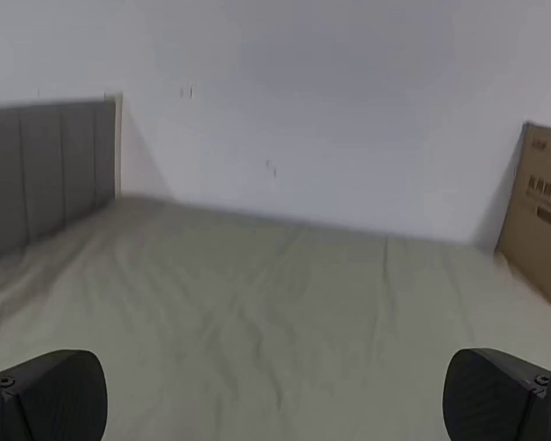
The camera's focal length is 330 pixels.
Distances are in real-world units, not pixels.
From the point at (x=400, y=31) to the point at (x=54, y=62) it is 131.1 centimeters.
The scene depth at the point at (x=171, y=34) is 98.9 centimeters.
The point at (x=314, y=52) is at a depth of 98.3 centimeters.
